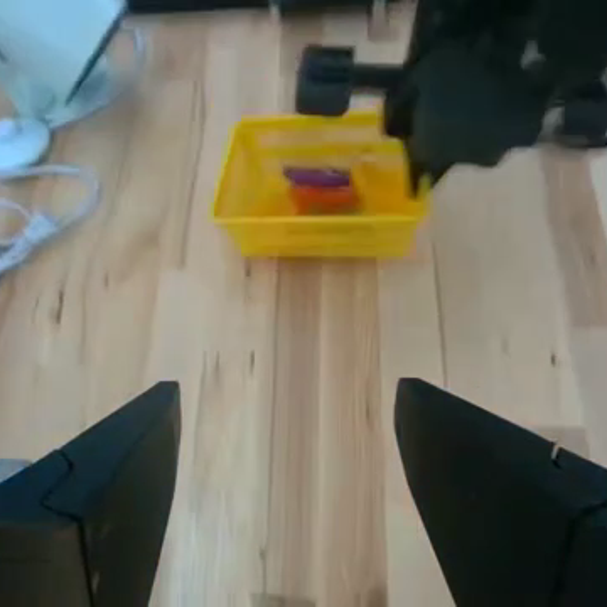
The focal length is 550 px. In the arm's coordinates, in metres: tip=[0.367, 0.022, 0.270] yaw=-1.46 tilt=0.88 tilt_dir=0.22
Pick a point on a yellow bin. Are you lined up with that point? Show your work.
Yellow bin: pixel (344, 144)
Spot straight below the gripper: (320, 554)
Error right in the picture ~ 0.039 m
Error up in the picture ~ 0.290 m
Picture right, in the arm's axes = (cos(yaw), sin(yaw)) = (cos(-1.46), sin(-1.46)) = (0.111, -0.994)
Picture up, in the arm's axes = (-sin(yaw), cos(yaw)) = (0.994, 0.111)
Move = error right * picture right + error up * picture up = 0.039 * (0.111, -0.994) + 0.290 * (0.994, 0.111) = (0.293, -0.007) m
New position = tip + move = (0.367, 0.022) + (0.293, -0.007) = (0.660, 0.015) m
Length of the move = sqrt(0.293**2 + (-0.007)**2) = 0.293 m
Lined up (within 0.02 m)? 0.293 >= 0.02, so no
